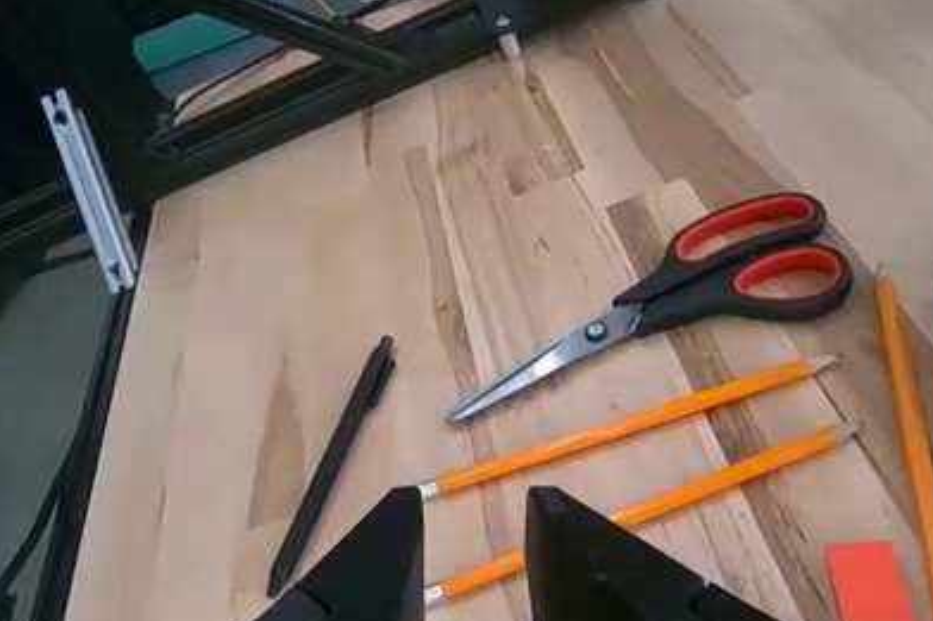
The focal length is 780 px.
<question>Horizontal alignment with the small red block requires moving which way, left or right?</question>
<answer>right</answer>
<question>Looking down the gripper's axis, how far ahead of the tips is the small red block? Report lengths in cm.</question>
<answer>10.8</answer>
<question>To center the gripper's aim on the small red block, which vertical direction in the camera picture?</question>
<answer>down</answer>
